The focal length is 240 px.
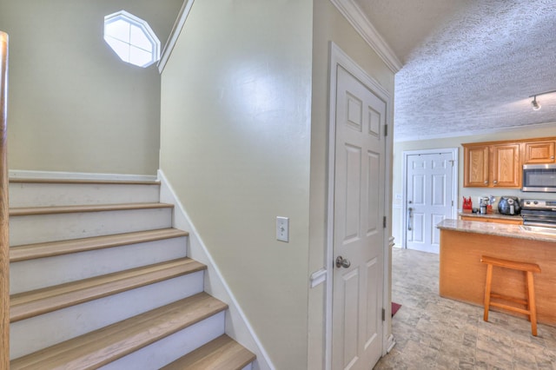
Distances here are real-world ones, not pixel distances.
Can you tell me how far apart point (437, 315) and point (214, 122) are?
2.99 m

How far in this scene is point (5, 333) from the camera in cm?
65

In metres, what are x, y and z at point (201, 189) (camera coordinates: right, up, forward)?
(-0.58, -0.04, 1.80)

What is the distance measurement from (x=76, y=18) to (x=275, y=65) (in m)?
2.50

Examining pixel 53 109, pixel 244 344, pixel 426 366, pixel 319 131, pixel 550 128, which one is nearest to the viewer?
pixel 319 131

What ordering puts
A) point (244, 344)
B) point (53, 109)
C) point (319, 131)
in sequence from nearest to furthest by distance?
point (319, 131), point (244, 344), point (53, 109)

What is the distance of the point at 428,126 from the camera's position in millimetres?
4277

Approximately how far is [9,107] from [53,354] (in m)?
2.24

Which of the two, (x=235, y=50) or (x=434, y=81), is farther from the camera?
(x=434, y=81)

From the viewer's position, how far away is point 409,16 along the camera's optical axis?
1524mm

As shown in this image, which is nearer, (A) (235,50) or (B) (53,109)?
(A) (235,50)

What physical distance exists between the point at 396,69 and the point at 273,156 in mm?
1550

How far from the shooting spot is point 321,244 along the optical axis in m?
1.25

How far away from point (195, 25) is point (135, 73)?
1.29 meters

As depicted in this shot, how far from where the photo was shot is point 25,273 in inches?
49.4

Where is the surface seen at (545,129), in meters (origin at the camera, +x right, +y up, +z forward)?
(4.39, 0.91, 3.95)

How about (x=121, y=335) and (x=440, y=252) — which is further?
(x=440, y=252)

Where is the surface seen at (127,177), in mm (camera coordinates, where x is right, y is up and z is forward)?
(-1705, 84, 2717)

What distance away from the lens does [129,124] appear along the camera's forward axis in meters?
2.74

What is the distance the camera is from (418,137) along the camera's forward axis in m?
5.11

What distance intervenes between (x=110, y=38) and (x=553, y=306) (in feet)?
17.8

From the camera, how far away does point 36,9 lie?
2205mm

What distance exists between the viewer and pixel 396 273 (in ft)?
12.5
